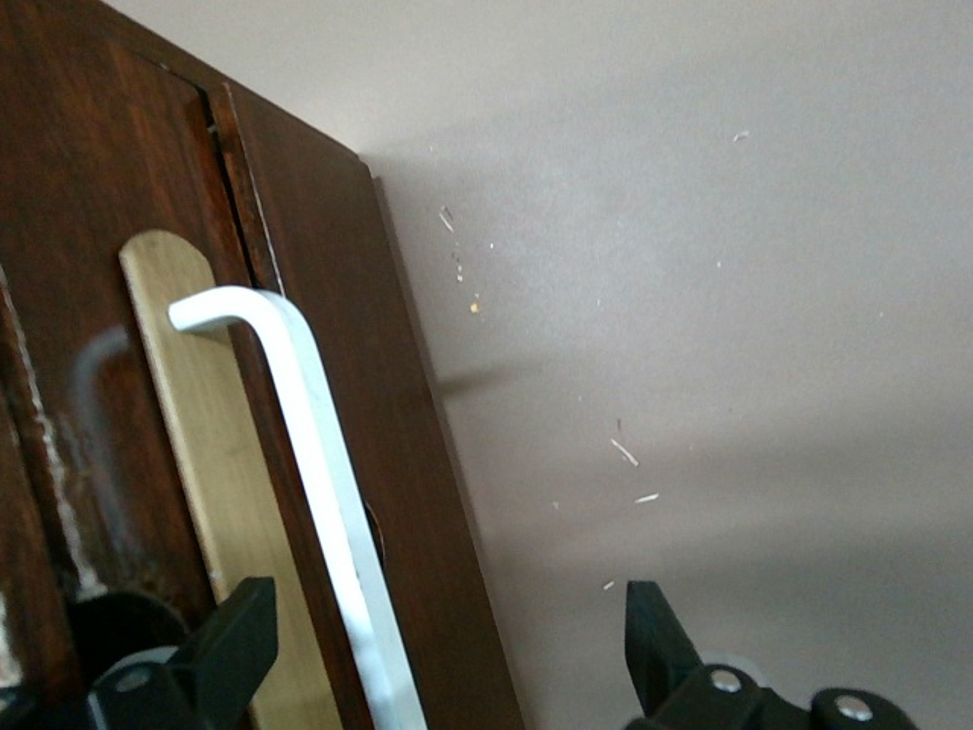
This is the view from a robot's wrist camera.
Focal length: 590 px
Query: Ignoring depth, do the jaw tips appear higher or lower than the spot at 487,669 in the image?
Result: Higher.
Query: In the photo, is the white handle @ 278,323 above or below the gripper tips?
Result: Above.
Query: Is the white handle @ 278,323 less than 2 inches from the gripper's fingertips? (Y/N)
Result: N.
